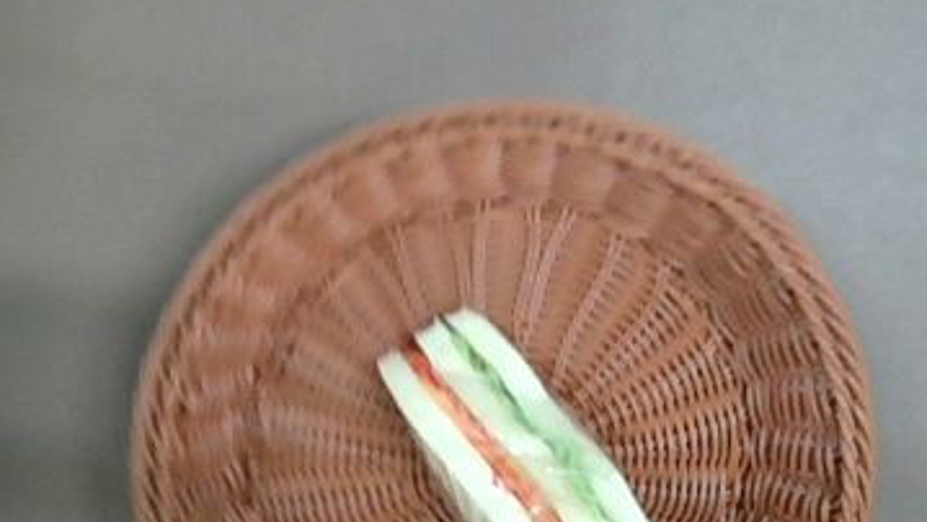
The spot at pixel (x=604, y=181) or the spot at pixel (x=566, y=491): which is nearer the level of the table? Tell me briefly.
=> The spot at pixel (x=604, y=181) is lower.
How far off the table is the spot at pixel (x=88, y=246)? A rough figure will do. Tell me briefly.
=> Its height is 0 in.
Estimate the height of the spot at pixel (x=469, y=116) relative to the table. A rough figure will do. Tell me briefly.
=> Its height is 2 in.
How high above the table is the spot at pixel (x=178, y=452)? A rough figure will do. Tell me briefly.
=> It's 2 in up.
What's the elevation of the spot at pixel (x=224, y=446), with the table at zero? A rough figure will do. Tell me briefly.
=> Its height is 1 in.
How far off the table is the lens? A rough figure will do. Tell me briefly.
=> The camera is at 17 in.
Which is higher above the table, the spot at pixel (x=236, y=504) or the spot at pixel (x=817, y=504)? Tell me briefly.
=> It's the spot at pixel (x=817, y=504).
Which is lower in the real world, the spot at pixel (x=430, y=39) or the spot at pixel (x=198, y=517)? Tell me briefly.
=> It's the spot at pixel (x=430, y=39).
